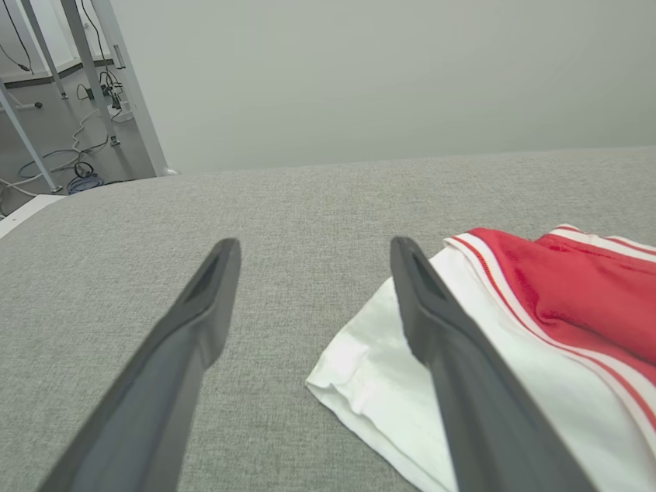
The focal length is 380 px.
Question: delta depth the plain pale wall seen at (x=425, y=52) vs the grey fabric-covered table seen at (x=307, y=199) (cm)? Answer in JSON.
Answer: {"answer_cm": 20.5}

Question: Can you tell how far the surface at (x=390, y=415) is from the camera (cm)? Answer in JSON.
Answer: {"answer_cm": 16.9}

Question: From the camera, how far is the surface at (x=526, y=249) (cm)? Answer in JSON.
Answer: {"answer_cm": 21.6}

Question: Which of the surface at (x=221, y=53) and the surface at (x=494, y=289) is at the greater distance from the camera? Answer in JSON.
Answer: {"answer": "surface at (x=221, y=53)"}

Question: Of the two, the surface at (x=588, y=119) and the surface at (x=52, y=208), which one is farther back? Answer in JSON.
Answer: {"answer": "surface at (x=588, y=119)"}

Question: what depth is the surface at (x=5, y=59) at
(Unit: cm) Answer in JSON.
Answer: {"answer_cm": 203.9}

